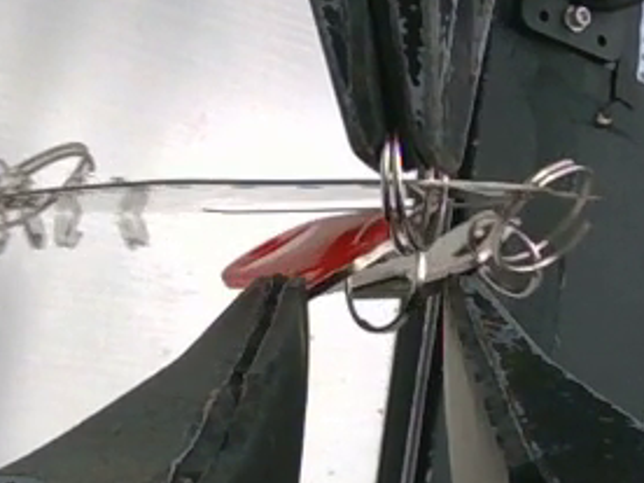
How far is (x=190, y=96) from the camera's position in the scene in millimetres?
425

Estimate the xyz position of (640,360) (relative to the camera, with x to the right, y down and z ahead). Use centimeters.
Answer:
(16.7, 6.2, 52.4)

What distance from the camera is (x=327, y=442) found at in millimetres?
440

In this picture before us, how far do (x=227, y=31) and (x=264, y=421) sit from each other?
13.92 inches

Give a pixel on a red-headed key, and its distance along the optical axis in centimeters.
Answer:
[304,250], 15.6 centimeters

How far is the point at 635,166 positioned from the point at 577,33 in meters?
0.079

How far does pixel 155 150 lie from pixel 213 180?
0.090ft

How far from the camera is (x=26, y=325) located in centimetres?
38.8

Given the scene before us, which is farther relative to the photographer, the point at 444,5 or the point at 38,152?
the point at 38,152

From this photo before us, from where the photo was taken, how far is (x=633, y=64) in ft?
1.772

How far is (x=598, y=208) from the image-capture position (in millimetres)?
522

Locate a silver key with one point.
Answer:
(423, 257)

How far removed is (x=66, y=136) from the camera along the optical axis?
1.314 feet

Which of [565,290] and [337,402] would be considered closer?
[337,402]

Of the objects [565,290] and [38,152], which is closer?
[38,152]

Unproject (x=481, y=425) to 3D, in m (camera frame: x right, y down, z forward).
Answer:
(0.015, 0.017, 0.094)

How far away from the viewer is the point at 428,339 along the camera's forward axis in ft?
1.541

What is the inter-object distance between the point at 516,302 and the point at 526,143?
0.264ft

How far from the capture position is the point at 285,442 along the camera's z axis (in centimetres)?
12.2

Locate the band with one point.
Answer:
(225, 190)
